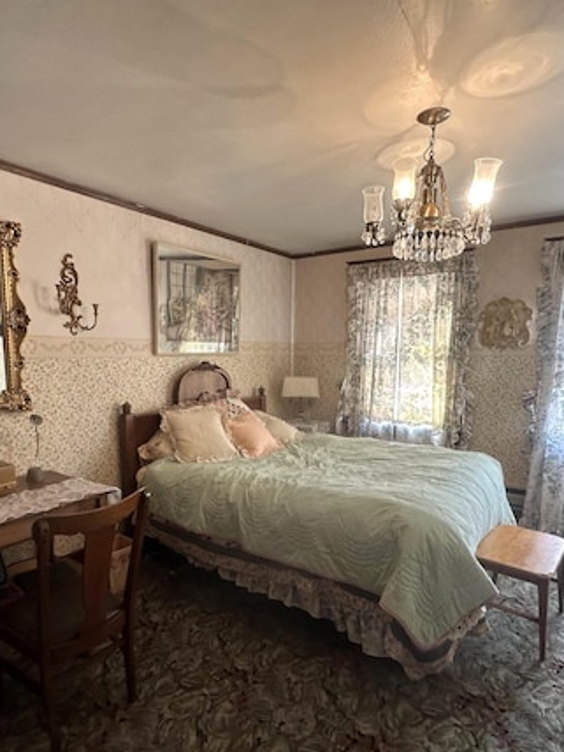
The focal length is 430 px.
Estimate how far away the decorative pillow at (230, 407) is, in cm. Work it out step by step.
Endpoints: (209, 404), (250, 407)
Physical size ≈ 36.3 cm
Size in the image = √((250 − 209)² + (407 − 404)²) = 41 px
Depth = focal length × physical size ÷ size in the image = 430 × 36.3 ÷ 41 = 380.7 cm
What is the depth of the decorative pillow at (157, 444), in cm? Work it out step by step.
Endpoints: (137, 450), (171, 443)
Physical size ≈ 26.4 cm
Size in the image = √((171 − 137)² + (450 − 443)²) = 35 px
Depth = focal length × physical size ÷ size in the image = 430 × 26.4 ÷ 35 = 324.3 cm
